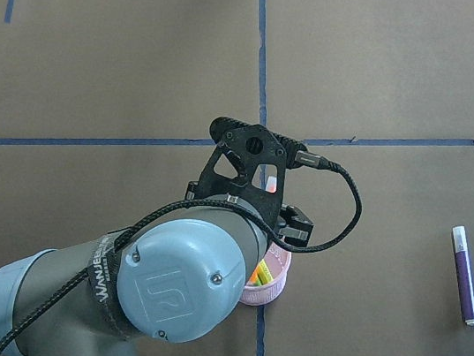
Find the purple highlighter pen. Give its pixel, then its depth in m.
(461, 242), 0.837 m
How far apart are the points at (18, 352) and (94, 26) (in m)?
0.66
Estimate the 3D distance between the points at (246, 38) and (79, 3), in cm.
27.3
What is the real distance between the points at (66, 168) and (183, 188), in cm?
17.2
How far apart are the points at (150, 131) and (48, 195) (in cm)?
16.9
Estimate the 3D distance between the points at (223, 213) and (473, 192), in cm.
52.1
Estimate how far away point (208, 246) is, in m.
0.39
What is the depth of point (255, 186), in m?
0.53
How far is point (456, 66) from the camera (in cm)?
94.1
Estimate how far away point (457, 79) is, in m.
0.94
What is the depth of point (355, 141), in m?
0.90
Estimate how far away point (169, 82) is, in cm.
92.9
